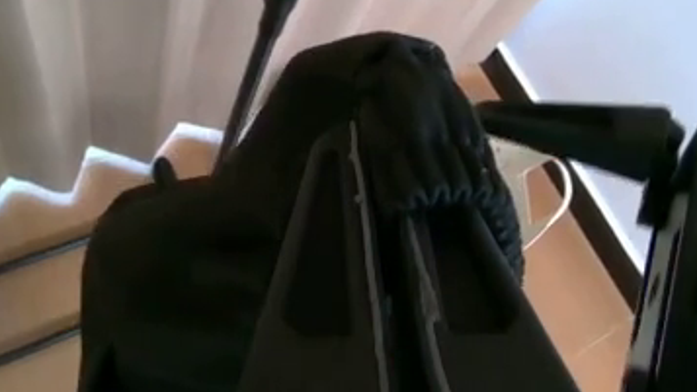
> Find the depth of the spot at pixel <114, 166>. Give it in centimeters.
140.2 cm
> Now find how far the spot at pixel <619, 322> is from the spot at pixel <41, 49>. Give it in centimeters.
147.1 cm
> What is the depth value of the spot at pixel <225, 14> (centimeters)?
112.0 cm
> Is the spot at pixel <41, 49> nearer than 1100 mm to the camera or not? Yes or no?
yes
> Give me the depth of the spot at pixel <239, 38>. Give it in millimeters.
1176 mm
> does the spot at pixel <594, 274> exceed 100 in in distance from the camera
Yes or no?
no
